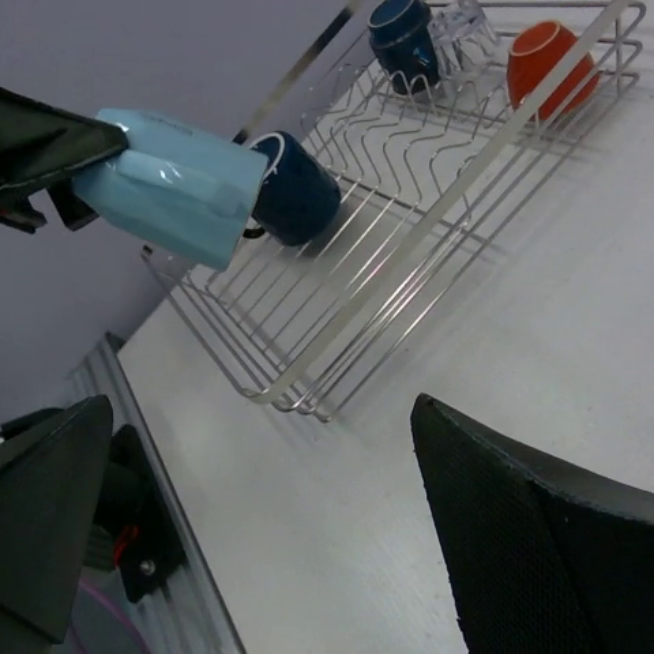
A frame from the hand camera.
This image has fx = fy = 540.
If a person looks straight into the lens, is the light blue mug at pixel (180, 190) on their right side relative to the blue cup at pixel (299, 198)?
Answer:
Yes.
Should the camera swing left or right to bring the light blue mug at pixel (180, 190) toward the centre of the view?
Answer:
Left.
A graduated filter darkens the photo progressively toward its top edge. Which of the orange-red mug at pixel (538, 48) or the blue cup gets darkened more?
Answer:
The orange-red mug.
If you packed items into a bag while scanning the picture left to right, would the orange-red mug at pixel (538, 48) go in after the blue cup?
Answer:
Yes.
